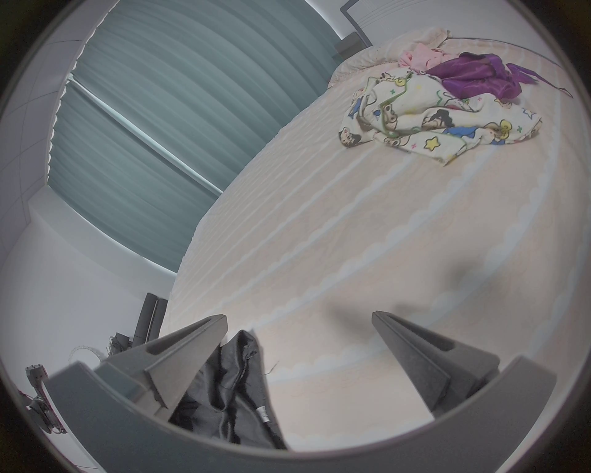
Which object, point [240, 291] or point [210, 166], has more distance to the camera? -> Point [210, 166]
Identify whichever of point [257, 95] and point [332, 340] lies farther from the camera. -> Point [257, 95]
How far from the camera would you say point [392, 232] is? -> About 5.8 inches
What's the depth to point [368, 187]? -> About 7.9 inches
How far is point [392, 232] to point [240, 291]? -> About 10.5 inches
